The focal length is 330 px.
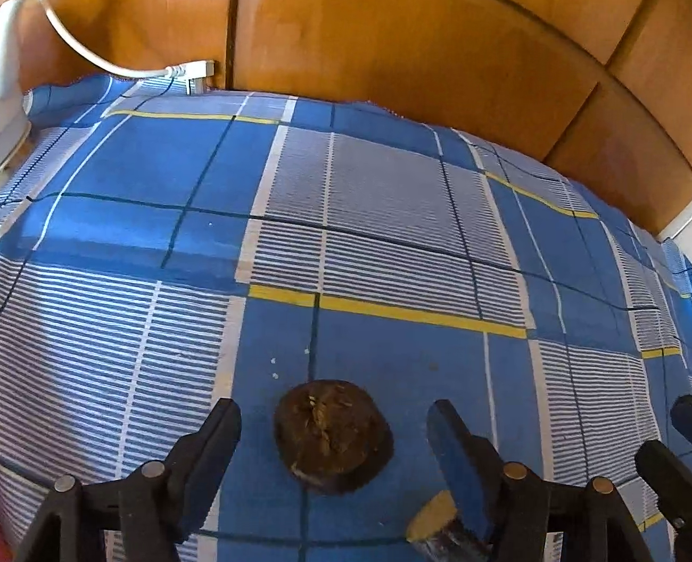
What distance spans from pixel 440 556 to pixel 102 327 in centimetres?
17.2

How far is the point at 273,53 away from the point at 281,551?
36.9 cm

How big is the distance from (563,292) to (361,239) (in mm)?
166

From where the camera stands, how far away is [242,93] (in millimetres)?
260

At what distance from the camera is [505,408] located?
5.94 inches

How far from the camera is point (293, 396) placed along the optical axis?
115 millimetres

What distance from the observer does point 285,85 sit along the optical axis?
288 mm

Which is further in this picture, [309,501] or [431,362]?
[431,362]

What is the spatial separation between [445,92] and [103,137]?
0.321m

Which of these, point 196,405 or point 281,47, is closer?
point 196,405

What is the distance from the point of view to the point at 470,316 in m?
0.177

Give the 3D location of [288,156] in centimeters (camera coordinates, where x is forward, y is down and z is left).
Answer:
(21.4, -8.7, 3.9)

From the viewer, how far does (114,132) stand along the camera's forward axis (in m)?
0.191

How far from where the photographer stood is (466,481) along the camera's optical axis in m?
0.072

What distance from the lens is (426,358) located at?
0.155 metres

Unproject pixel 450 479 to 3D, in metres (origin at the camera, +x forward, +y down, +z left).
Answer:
(0.081, 0.058, -0.032)

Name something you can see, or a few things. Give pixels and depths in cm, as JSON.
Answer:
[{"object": "blue checked cloth", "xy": [388, 200], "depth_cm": 21.2}, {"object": "wooden panels", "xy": [415, 52], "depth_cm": 25.8}, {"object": "brown round fruit", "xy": [332, 434], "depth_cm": 10.4}]

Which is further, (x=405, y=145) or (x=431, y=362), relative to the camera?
(x=405, y=145)
